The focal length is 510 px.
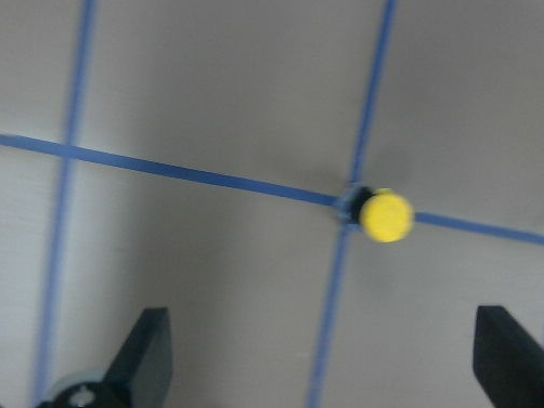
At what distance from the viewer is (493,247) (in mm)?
489

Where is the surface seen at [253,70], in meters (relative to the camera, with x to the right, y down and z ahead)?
(-0.016, -0.111, 0.419)

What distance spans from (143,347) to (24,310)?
1.130 ft

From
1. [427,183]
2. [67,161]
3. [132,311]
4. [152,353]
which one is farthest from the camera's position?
[427,183]

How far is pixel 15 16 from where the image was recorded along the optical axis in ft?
1.247

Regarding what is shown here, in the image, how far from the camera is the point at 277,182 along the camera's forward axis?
1.437ft

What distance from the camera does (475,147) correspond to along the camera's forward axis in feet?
1.538

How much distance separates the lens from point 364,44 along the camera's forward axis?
0.433 m

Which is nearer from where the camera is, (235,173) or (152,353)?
(152,353)

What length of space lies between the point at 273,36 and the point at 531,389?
0.361 meters

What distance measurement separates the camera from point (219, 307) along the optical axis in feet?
1.465

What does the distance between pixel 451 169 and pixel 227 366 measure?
0.273 m

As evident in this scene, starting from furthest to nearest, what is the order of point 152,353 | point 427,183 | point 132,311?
point 427,183
point 132,311
point 152,353

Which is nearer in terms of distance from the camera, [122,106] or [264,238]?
[122,106]

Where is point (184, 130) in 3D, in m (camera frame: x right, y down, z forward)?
(-0.071, -0.060, 0.417)

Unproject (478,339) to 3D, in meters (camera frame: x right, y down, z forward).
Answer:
(0.058, 0.038, 0.141)

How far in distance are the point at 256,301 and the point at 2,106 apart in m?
0.257

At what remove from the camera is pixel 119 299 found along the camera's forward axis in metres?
0.429

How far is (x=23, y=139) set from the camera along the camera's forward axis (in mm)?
395

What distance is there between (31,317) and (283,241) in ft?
0.707

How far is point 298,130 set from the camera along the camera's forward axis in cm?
43.4

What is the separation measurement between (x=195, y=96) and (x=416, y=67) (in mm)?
196
